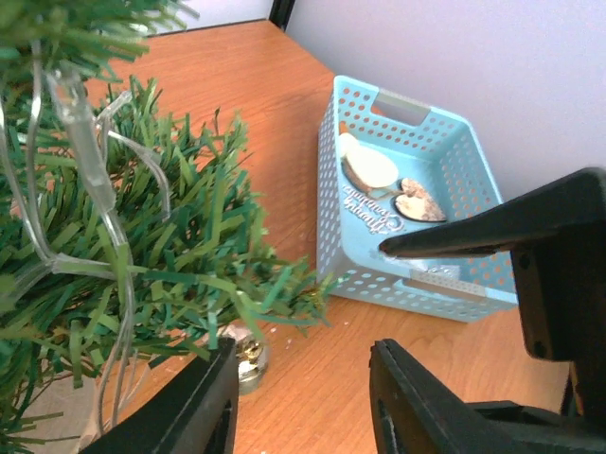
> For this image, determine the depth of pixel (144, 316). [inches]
About 3.1 in from the camera.
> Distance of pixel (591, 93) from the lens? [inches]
Approximately 19.7 in.
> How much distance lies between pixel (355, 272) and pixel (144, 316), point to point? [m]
Roughly 0.261 m.
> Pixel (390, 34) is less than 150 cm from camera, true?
yes
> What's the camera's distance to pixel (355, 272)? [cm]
Close to 32.5 cm.
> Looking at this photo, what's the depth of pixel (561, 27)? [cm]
Looks like 49.0 cm.
